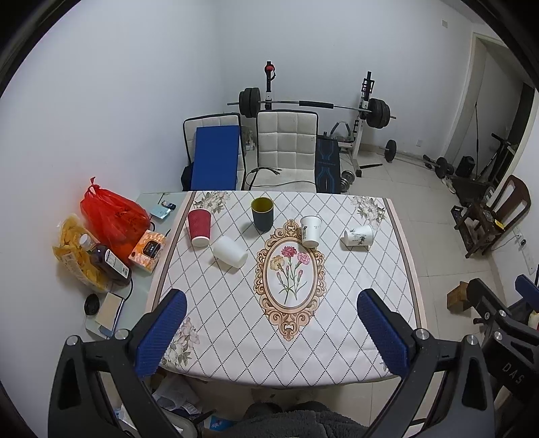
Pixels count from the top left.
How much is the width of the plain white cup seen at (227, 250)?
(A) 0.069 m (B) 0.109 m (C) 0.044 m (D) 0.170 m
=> (A) 0.069 m
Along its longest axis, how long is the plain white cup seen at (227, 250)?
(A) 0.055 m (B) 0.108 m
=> (B) 0.108 m
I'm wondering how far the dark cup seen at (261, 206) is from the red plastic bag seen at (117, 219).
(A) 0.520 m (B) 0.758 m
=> (A) 0.520 m
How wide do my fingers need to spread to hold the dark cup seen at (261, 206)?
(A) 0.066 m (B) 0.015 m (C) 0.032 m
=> (A) 0.066 m
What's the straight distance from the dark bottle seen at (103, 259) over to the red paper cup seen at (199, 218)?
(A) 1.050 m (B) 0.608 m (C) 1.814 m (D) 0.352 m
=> (D) 0.352 m
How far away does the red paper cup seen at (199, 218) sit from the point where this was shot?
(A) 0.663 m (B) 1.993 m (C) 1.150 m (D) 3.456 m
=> (A) 0.663 m
